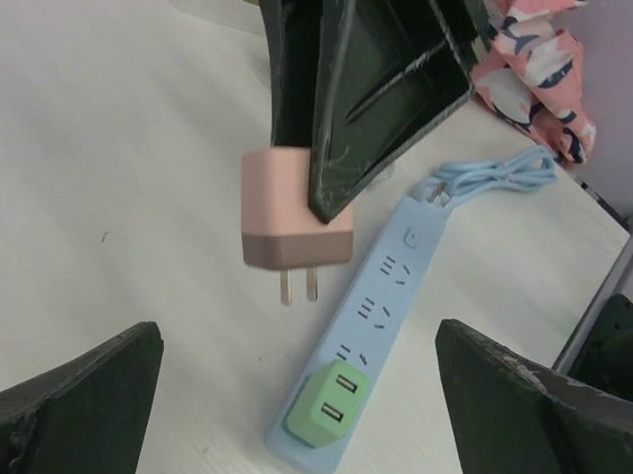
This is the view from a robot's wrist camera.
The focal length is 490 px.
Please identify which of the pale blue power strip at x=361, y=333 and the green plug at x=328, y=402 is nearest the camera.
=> green plug
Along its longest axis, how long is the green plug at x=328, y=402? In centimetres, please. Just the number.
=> 4.9
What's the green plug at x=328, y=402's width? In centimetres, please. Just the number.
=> 3.4
